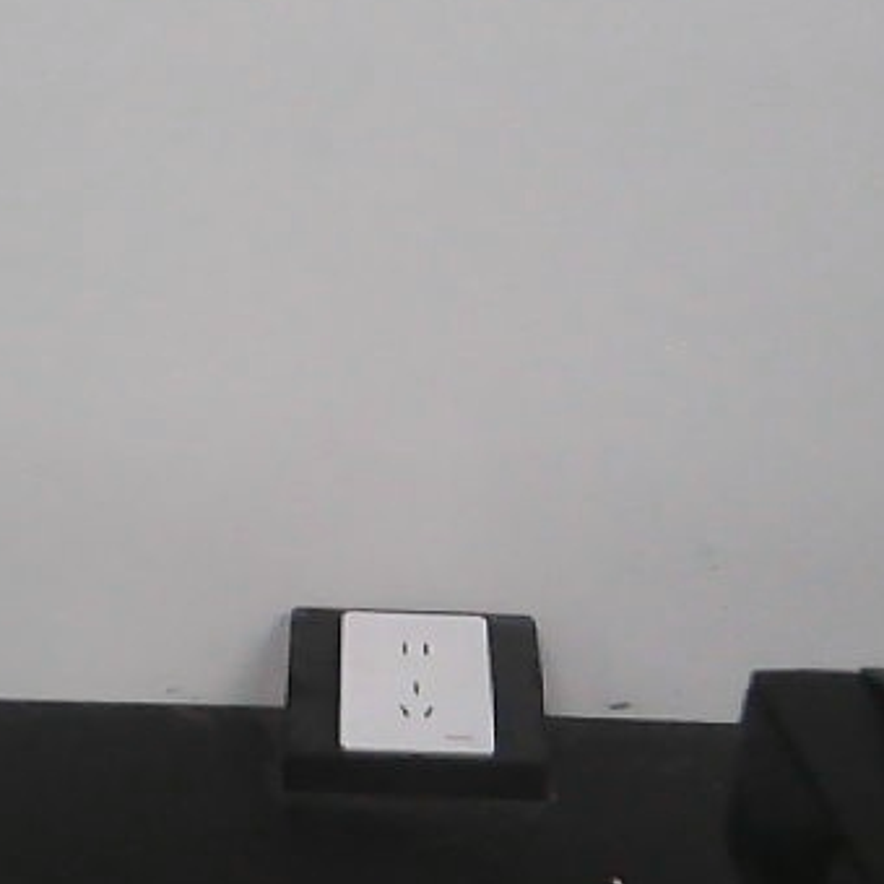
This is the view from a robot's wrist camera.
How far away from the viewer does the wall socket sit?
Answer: ~29.2 inches
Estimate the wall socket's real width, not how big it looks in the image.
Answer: ~3.4 inches
